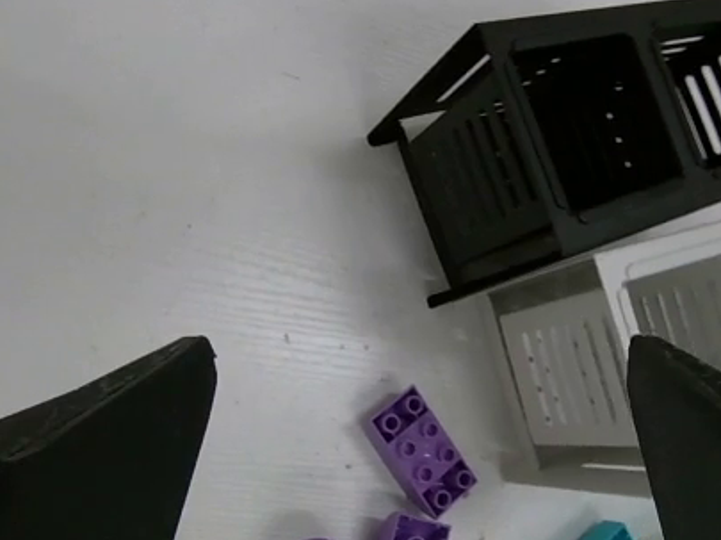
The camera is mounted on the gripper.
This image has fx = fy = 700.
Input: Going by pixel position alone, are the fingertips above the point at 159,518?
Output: Yes.
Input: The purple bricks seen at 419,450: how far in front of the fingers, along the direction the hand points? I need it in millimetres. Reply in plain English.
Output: Counting only the direction the gripper points, the purple bricks seen at 419,450 is ahead of the jaw tips by 75 millimetres.
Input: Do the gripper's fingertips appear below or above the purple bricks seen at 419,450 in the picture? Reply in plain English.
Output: The gripper's fingertips appear above the purple bricks seen at 419,450 in the picture.
